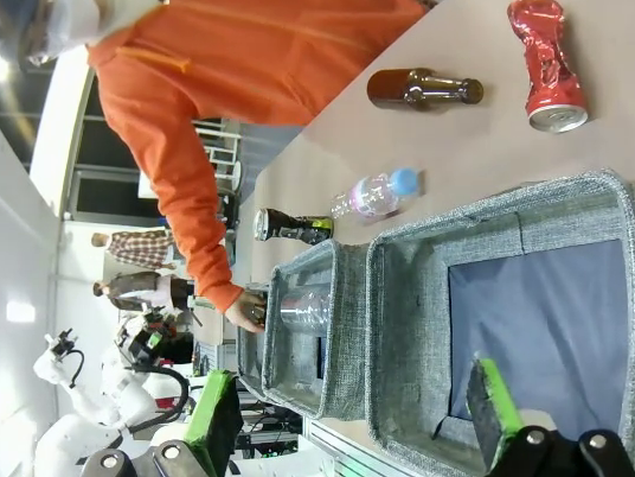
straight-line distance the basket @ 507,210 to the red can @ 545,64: 12.9 cm
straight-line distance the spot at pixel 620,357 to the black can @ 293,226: 55.0 cm
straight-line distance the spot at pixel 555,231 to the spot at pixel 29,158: 583.3 cm
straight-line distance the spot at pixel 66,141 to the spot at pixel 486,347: 585.8 cm
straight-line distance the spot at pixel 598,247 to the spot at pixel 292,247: 69.5 cm
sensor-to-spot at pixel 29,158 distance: 455.2 cm
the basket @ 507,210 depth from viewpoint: 30.2 cm
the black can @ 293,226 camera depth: 72.3 cm
